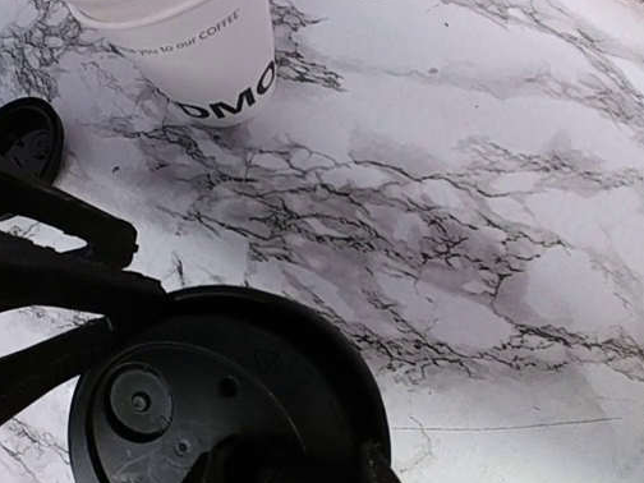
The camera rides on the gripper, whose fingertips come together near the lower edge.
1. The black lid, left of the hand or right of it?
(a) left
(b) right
a
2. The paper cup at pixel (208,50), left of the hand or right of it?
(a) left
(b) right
a
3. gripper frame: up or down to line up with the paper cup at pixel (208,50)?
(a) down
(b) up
b
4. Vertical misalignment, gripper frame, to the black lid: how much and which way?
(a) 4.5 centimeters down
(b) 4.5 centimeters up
b
